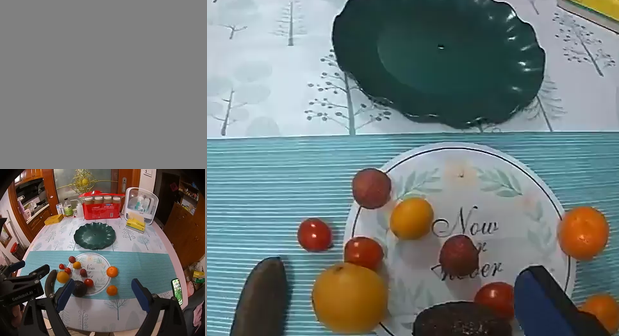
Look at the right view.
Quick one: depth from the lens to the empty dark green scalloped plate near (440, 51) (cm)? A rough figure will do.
Depth: 43 cm.
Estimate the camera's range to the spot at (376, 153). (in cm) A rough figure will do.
Estimated at 36 cm.
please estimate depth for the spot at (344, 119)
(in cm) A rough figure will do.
The camera is 38 cm from the spot at (344, 119).
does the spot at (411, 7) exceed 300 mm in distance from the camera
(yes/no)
Yes.
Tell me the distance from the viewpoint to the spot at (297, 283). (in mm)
Close to 287 mm.
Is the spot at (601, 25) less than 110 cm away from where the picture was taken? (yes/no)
Yes.
